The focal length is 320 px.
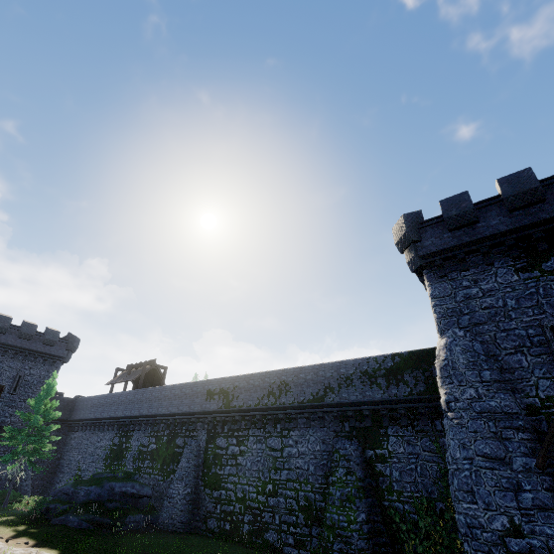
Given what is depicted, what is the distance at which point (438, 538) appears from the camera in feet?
48.1

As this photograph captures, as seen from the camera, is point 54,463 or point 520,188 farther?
point 54,463

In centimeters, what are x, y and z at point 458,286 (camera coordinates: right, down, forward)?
(874, 46, 1581)

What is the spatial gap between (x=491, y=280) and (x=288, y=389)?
541 inches

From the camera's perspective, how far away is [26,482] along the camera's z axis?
104 ft

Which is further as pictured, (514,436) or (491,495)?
(514,436)

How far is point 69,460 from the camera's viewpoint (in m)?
35.5

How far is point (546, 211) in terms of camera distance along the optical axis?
1449cm

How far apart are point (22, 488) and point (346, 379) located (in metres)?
35.7

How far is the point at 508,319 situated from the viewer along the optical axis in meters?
14.0

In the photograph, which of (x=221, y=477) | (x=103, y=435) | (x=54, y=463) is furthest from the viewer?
(x=54, y=463)

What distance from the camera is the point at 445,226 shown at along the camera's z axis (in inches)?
667

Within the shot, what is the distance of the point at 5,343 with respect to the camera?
1311 inches

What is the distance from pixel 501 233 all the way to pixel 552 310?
390 centimetres

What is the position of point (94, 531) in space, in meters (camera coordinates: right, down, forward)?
(-11.56, 16.11, 19.66)

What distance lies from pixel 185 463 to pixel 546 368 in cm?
2346

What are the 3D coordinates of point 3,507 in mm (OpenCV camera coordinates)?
(-22765, 19180, 25492)

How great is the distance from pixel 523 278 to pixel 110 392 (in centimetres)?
4045

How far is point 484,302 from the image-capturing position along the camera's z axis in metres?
14.8

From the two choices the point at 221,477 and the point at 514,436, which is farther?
the point at 221,477

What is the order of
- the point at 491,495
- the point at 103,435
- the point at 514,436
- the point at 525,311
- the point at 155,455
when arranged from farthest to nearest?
the point at 103,435 → the point at 155,455 → the point at 525,311 → the point at 514,436 → the point at 491,495

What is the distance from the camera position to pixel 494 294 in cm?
1475

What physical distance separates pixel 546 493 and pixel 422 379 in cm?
671
